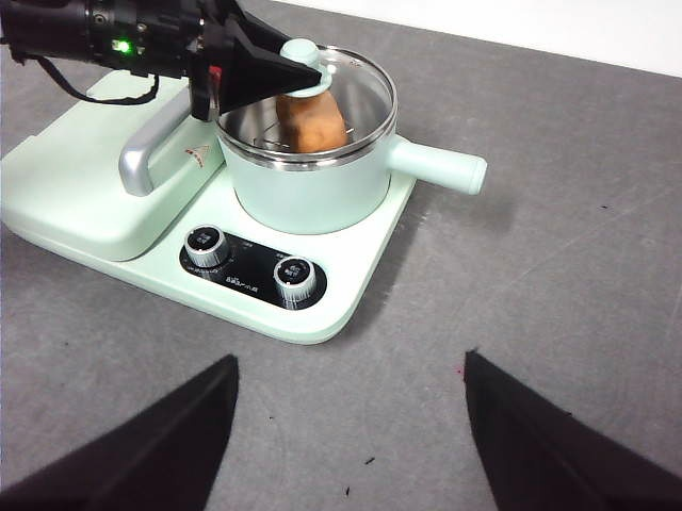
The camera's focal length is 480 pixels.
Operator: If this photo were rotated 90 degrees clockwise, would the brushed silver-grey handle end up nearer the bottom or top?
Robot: top
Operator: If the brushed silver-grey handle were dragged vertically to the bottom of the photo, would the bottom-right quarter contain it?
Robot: no
